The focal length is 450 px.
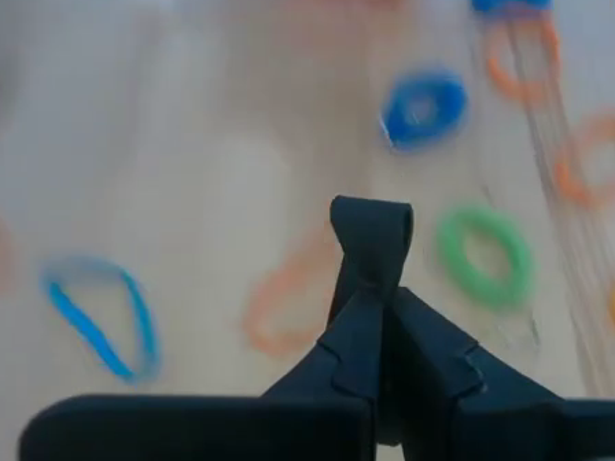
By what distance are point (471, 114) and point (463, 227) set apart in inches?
3.04

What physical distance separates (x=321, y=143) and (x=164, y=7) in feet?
0.57

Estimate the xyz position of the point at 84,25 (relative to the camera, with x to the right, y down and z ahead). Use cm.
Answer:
(-16.0, -14.8, 32.9)

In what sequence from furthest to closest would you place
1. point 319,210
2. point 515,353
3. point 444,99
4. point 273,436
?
1. point 444,99
2. point 319,210
3. point 515,353
4. point 273,436

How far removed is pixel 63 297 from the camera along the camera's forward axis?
234 mm

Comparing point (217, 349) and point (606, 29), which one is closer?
point (217, 349)

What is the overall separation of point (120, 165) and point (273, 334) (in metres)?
0.14

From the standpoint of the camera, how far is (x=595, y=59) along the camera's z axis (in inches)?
10.62

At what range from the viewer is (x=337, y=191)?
9.66 inches

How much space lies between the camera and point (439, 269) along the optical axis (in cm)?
21.9

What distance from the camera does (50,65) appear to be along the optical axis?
0.31 metres

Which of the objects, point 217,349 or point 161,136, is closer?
point 217,349

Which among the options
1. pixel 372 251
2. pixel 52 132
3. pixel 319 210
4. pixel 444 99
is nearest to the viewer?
pixel 372 251

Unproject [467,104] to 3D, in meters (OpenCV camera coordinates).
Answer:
(0.098, -0.076, 0.263)

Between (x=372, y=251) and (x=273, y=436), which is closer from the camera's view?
(x=273, y=436)

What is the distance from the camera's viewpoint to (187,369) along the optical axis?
211 mm

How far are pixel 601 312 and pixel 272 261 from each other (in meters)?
0.16

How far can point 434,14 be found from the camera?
11.83 inches

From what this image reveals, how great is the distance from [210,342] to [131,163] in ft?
0.40

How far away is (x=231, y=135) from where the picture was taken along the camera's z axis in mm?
270

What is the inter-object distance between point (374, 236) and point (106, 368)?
0.548 ft

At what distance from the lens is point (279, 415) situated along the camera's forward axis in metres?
0.04

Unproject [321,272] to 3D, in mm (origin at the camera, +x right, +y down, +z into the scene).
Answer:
(8, 21, 225)
